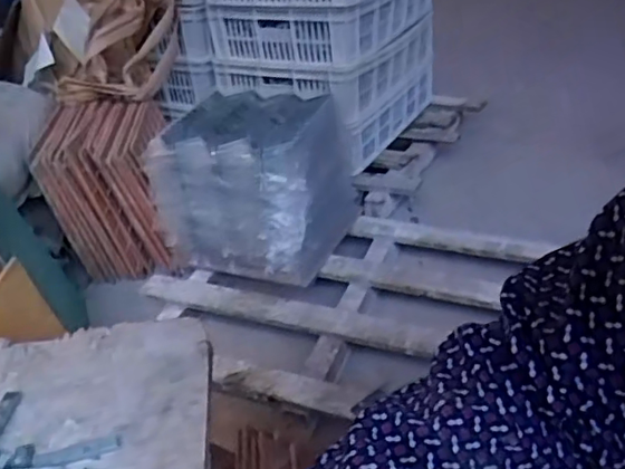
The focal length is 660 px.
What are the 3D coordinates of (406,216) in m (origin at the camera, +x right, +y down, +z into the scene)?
(0.232, -0.045, 1.617)

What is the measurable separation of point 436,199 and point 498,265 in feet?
1.203

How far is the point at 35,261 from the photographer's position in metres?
1.352

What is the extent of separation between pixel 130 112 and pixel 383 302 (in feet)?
2.714

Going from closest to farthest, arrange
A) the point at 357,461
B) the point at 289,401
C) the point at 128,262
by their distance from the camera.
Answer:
the point at 357,461, the point at 289,401, the point at 128,262

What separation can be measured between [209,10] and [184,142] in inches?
23.61

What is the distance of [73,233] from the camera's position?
1.446 meters

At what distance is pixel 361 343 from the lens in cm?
117.6

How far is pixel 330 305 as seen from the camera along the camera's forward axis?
1.280 meters

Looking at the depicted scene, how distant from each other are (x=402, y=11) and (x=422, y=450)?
4.983 ft

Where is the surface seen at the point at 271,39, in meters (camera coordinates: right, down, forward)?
(-0.101, -0.483, 1.632)

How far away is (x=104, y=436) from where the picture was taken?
1.746 ft

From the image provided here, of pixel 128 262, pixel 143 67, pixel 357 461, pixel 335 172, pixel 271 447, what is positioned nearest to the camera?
pixel 357 461

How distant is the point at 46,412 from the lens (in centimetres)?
55.8

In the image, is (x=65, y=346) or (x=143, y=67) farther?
(x=143, y=67)

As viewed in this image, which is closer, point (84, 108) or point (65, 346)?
point (65, 346)

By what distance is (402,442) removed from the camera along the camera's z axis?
0.348 m

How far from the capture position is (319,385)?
42.42 inches

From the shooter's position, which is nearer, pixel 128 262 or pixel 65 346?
pixel 65 346

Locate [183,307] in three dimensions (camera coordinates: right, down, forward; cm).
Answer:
(-25.4, 14.4, 129.7)

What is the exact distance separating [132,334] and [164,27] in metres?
1.317

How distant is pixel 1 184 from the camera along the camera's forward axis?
1320 mm

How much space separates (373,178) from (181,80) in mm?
629
